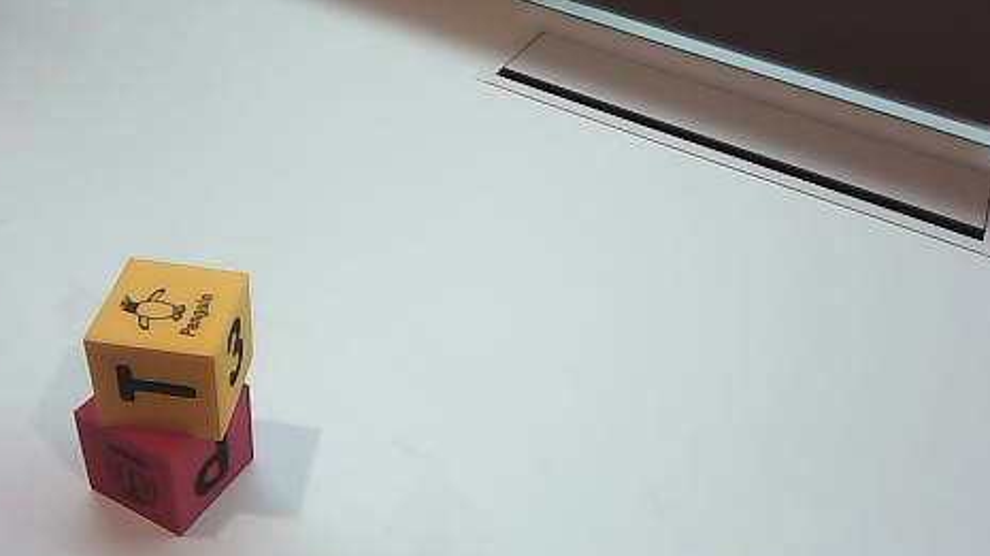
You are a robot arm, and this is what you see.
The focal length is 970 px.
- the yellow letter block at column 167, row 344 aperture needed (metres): 0.067
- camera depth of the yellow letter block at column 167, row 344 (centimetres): 36.3
